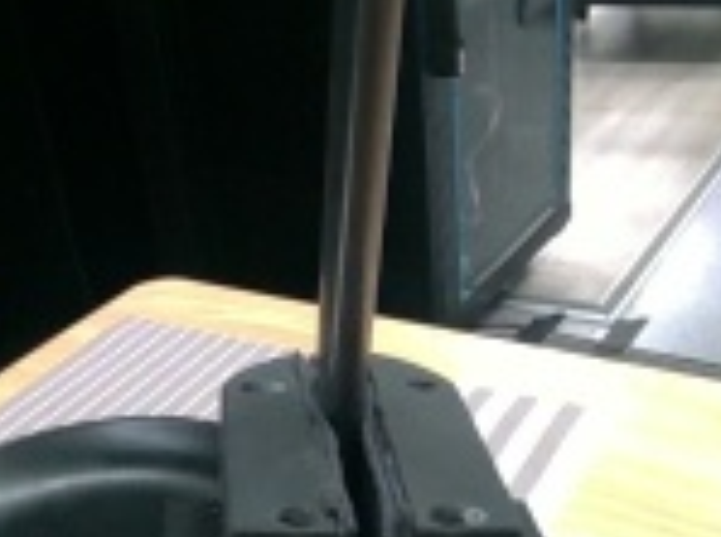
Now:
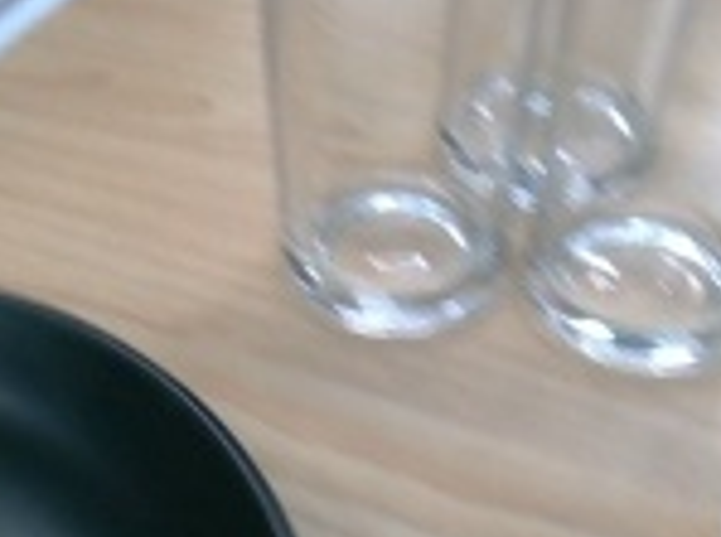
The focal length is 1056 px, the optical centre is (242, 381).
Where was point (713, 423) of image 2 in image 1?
out of view
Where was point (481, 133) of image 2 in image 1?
out of view
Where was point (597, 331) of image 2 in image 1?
out of view
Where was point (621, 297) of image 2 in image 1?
out of view
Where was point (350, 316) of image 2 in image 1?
out of view
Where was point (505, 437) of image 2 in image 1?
out of view
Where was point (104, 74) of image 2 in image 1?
out of view
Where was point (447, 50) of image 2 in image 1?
out of view
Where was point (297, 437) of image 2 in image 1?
out of view
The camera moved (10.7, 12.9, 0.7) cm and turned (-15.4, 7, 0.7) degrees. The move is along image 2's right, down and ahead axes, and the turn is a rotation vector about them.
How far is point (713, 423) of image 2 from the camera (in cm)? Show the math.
Match in image 1: out of view, so can't triangulate
Estimated depth ≈ 23.4 cm
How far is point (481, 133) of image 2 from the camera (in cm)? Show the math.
Match in image 1: out of view, so can't triangulate
Estimated depth ≈ 22.0 cm
